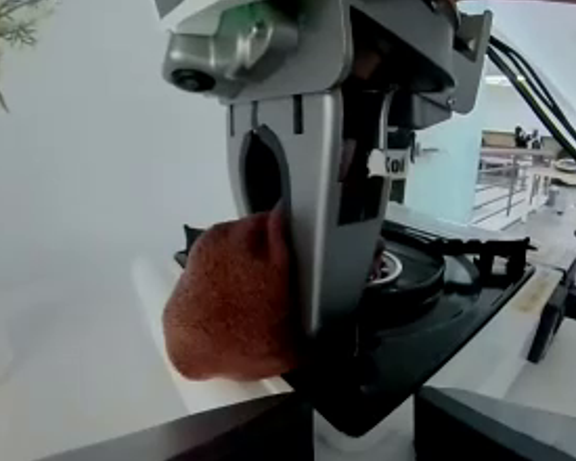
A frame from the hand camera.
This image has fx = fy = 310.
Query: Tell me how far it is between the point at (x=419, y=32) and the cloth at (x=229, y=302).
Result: around 12.9 cm
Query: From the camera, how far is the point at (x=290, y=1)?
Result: around 10.4 cm
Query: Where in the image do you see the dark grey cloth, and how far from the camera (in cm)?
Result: This photo doesn't show any dark grey cloth.
